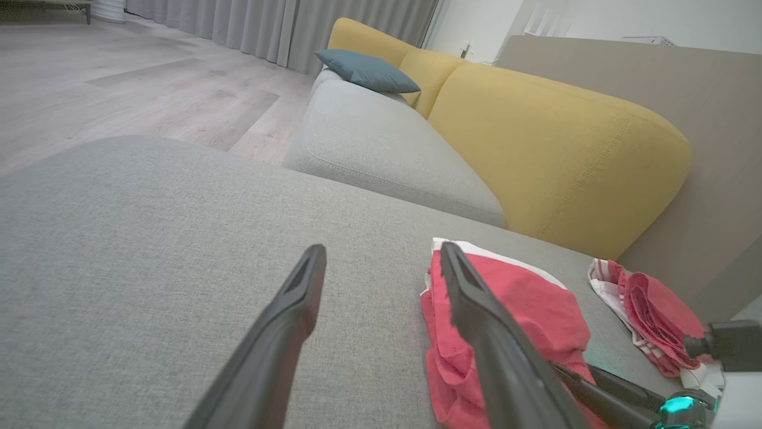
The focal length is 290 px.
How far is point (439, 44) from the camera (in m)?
2.709
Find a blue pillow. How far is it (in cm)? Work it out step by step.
Location: (364, 69)
Edges: (317, 52), (419, 90)
Size in the image = sqrt((419 - 317)^2 + (90 - 52)^2) = 109 px
True size ≈ 64.6 cm
Depth = focal length * true size / size in the image = 290 * 64.6 / 109 = 171.9 cm
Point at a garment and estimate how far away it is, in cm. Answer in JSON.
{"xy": [527, 289], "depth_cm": 26.2}
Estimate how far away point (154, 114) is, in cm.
120.6
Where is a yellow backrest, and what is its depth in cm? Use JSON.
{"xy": [578, 157], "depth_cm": 65.1}
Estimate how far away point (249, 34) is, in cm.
304.6
